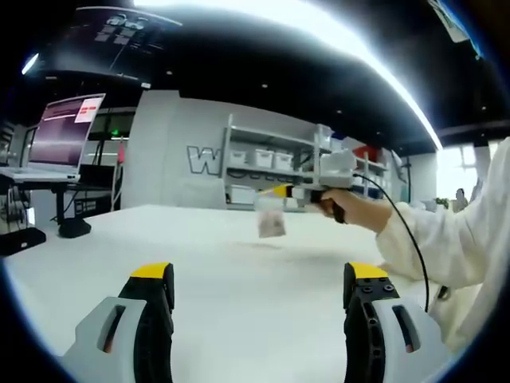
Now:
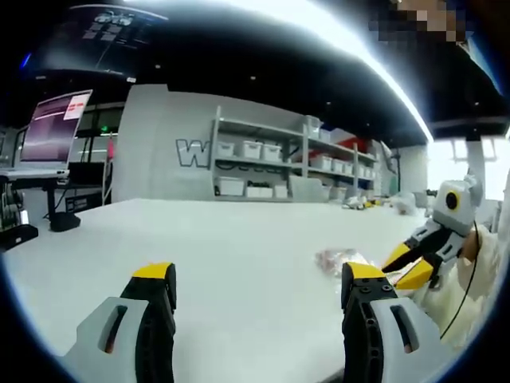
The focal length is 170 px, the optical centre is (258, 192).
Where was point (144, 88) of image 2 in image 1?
[156, 94]
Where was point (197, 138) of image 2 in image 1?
[208, 145]
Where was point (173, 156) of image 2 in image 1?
[184, 163]
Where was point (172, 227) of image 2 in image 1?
[187, 238]
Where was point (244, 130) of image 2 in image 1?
[256, 138]
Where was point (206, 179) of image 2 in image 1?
[217, 187]
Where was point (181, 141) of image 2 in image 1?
[192, 148]
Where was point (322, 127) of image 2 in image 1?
[333, 136]
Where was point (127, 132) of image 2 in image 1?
[139, 137]
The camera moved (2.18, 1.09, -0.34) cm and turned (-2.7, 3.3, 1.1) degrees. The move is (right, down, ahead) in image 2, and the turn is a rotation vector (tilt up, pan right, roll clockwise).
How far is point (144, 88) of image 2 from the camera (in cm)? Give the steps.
Same point in image 1: (156, 94)
Lens distortion: too large to triangulate
Depth ≈ 216.0 cm
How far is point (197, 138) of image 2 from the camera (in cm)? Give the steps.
Same point in image 1: (208, 145)
Lens distortion: too large to triangulate
Depth ≈ 284.2 cm
